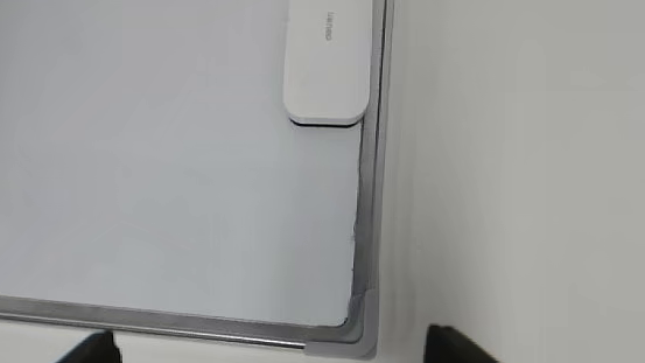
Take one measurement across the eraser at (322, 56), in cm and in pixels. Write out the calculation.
Real size ~ 6.4 cm
Edge pixels: (285, 55), (370, 59)
Size in pixels = sqrt((370 - 285)**2 + (59 - 55)**2) = 85 px
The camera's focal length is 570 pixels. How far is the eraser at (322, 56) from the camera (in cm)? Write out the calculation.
Distance = focal length * real size / size in pixels = 570 * 6.4 / 85 = 42.9 cm
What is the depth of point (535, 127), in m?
0.416
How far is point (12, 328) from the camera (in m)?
0.410
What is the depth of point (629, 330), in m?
0.376
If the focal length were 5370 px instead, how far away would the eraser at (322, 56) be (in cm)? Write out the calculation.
Distance = focal length * real size / size in pixels = 5370 * 6.4 / 85 = 404.3 cm
